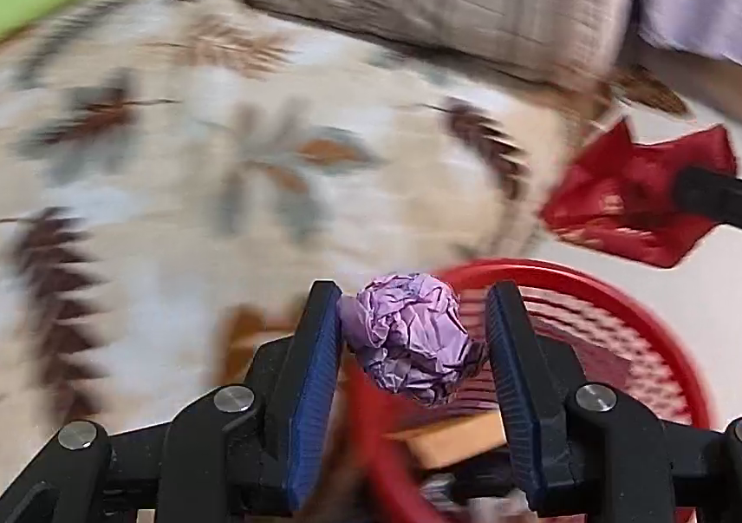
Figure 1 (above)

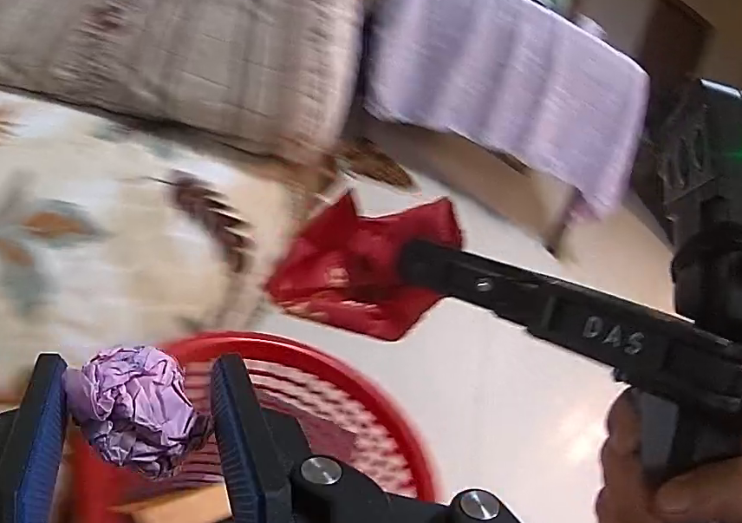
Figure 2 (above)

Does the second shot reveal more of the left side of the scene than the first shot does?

no

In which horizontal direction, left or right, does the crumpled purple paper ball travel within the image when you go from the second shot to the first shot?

right

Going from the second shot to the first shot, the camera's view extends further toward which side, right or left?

left

